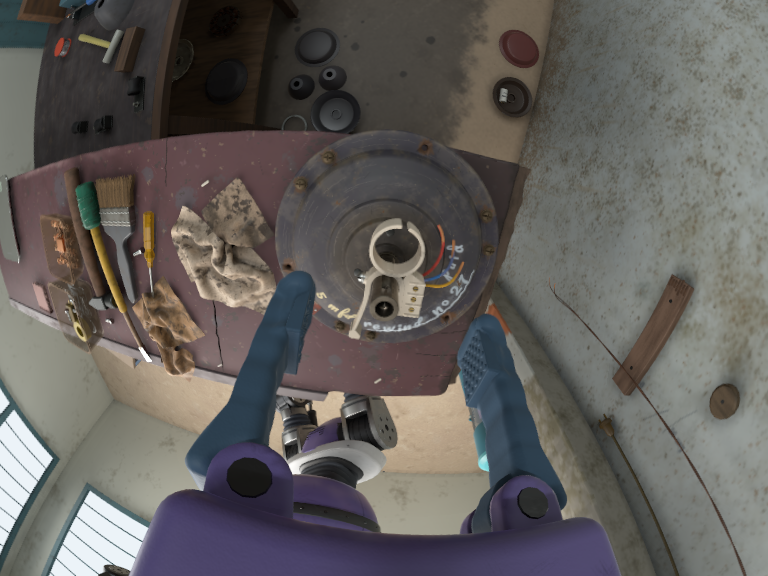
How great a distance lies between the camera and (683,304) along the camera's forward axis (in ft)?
0.942

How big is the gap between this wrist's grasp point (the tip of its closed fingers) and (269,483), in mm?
96

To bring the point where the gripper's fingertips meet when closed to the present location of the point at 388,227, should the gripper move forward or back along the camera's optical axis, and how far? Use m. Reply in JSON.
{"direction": "forward", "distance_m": 0.035}

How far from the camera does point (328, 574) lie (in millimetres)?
25

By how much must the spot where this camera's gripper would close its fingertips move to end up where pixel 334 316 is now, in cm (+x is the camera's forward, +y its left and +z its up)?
(15.0, 5.2, -1.2)

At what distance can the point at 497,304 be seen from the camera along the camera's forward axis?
87.8cm

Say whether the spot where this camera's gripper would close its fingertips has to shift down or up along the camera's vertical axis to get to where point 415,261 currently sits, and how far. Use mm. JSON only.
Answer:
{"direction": "up", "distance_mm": 33}

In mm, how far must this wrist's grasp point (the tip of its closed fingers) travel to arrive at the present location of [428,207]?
126

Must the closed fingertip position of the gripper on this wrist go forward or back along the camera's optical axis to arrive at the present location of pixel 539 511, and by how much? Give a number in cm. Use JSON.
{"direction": "back", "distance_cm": 8.7}

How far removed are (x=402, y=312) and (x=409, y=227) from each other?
0.197ft

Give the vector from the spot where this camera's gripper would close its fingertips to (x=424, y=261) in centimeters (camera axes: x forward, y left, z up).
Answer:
(10.1, -2.9, 3.7)

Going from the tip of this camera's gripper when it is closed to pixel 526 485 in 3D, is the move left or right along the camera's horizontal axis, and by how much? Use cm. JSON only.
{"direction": "right", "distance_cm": 3.2}

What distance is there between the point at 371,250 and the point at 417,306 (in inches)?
1.98

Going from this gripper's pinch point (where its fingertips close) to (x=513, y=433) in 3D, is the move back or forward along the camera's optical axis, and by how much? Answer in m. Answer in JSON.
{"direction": "back", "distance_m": 0.059}

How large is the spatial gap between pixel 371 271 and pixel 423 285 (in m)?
0.035

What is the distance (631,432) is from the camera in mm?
336

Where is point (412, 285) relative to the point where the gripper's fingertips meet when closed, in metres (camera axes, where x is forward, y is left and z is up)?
(0.056, -0.015, 0.017)

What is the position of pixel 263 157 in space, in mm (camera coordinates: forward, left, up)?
(265, 125, 135)

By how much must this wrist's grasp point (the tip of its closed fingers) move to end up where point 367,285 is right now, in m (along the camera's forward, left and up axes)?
(0.057, 0.014, 0.017)

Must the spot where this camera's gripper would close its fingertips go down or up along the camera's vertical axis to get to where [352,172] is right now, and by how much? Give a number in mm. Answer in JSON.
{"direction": "up", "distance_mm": 108}
